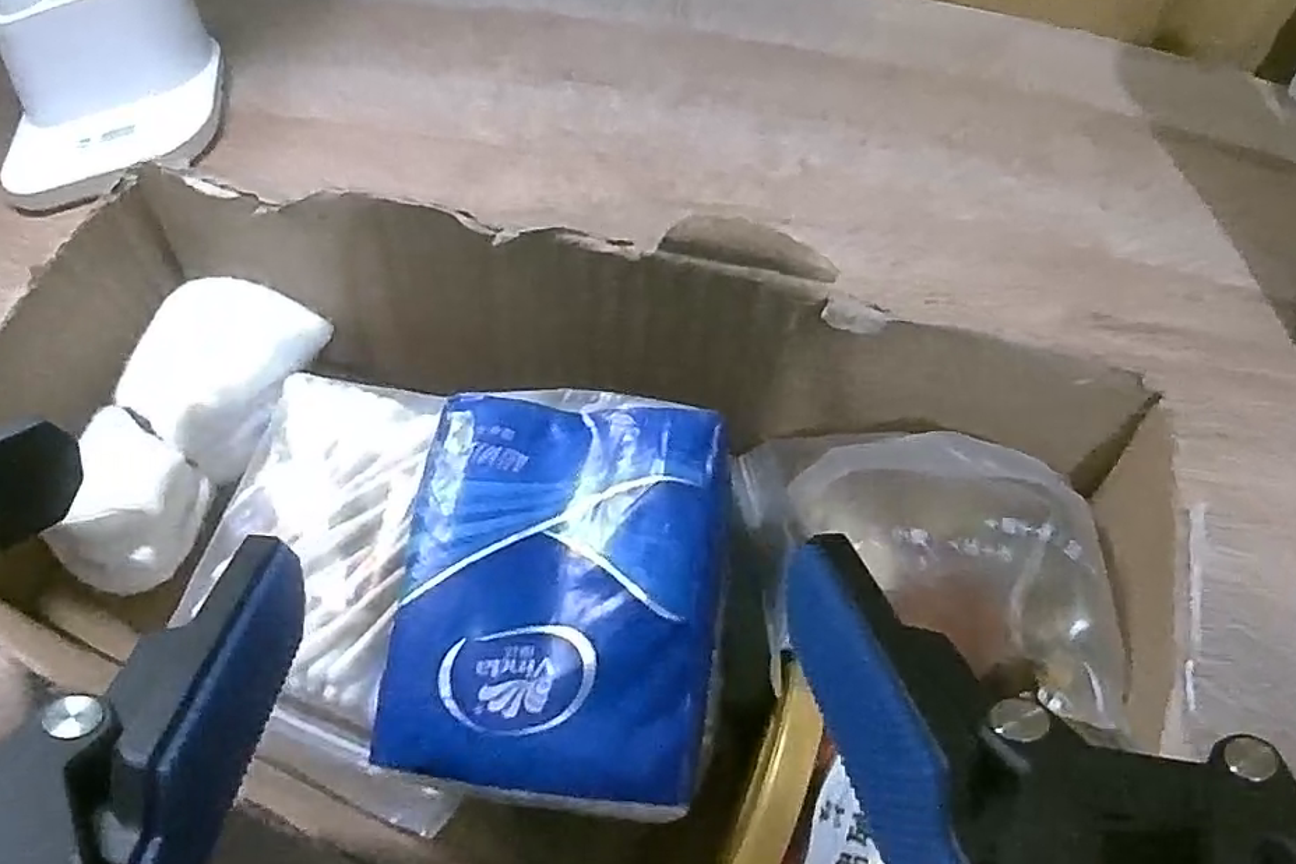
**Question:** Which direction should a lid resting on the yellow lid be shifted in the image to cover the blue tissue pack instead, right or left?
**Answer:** Left

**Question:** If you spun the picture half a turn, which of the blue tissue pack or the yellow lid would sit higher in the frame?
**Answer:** The yellow lid

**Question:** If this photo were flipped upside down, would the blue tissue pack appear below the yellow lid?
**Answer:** Yes

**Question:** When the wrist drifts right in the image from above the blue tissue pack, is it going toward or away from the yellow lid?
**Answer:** Toward

